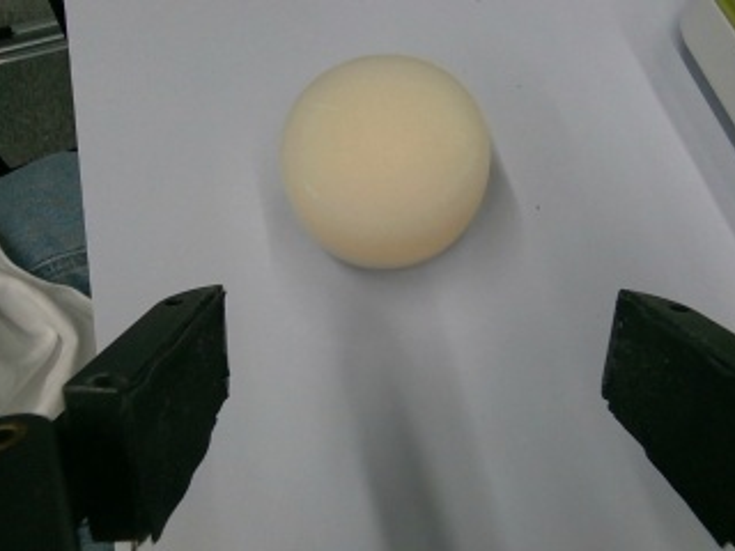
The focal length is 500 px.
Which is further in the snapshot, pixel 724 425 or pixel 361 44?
pixel 361 44

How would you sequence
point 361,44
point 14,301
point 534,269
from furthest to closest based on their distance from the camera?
point 14,301 > point 361,44 > point 534,269

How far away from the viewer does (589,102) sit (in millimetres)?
187

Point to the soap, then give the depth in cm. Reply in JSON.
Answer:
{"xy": [384, 157], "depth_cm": 14.1}

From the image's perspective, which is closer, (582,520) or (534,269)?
(582,520)

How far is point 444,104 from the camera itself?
0.147 meters

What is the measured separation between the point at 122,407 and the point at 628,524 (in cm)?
14.4

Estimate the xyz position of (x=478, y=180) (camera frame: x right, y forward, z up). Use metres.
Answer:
(0.032, 0.143, 0.027)

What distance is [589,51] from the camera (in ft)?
0.635

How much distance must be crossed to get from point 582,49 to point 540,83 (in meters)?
0.024

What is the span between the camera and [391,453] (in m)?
0.153

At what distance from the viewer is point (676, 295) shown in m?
0.162

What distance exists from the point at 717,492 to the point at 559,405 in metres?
0.086

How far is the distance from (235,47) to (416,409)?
162 millimetres

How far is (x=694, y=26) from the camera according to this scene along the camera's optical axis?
17.7 cm

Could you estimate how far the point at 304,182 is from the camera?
0.143m

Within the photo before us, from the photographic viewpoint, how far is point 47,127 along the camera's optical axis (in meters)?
0.985

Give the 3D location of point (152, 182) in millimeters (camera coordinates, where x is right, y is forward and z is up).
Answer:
(-82, 189, 35)
